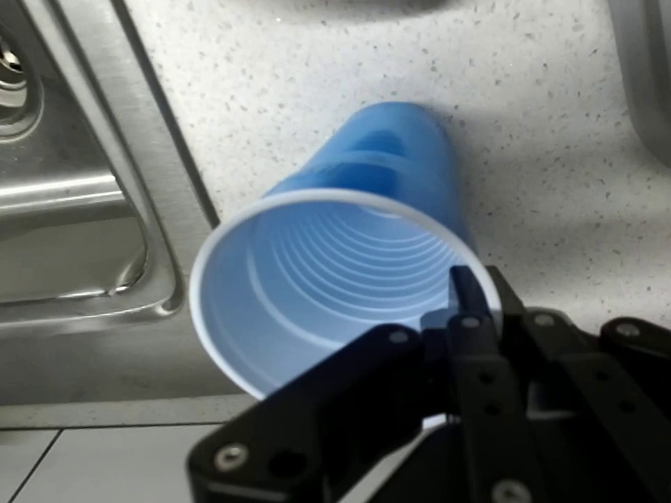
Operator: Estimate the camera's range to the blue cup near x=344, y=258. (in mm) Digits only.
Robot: 214
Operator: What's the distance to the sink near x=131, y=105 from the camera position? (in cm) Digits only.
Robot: 26.1
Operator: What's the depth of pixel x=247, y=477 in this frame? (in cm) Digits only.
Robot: 8.2
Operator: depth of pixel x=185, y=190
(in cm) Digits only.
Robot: 28.6
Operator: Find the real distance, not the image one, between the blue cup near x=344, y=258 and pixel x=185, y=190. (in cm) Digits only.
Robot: 11.7
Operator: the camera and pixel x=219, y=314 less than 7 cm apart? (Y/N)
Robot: N
